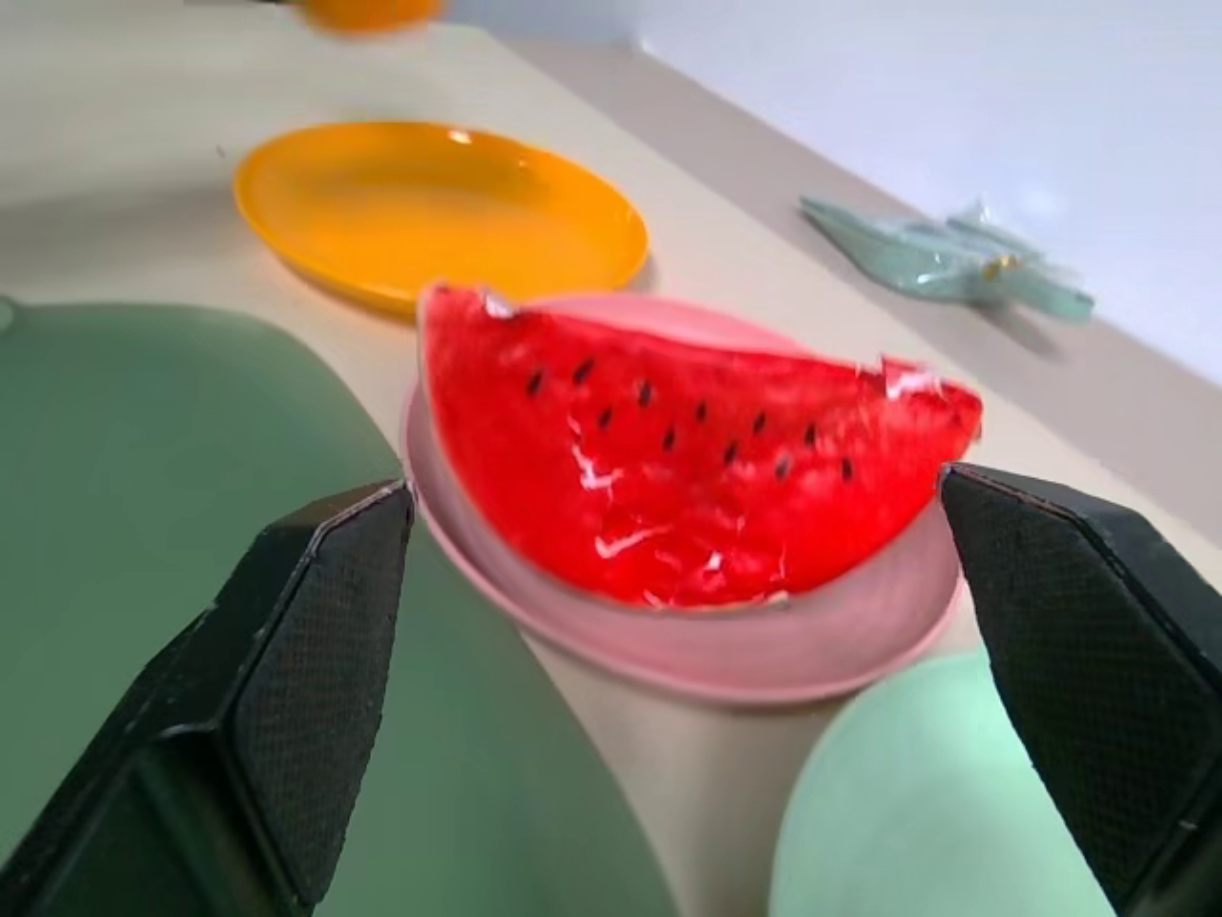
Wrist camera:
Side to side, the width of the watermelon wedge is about 7.8 centimetres.
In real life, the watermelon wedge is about 14.7 centimetres long.
